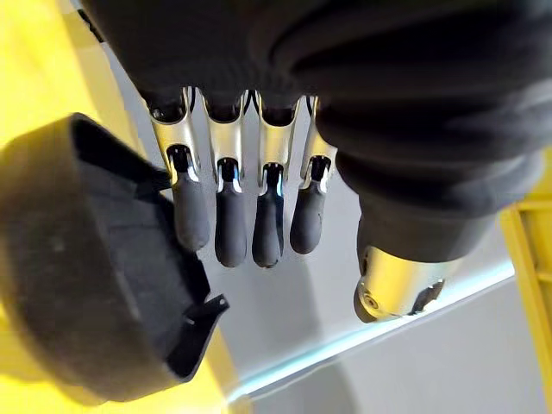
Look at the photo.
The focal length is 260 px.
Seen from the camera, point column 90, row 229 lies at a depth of 0.099 metres.
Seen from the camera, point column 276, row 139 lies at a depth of 0.134 metres.
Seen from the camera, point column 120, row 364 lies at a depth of 0.104 metres.
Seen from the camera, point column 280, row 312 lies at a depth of 0.779 metres.
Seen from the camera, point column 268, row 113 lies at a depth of 0.123 metres.
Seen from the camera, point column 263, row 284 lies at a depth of 0.766 metres.
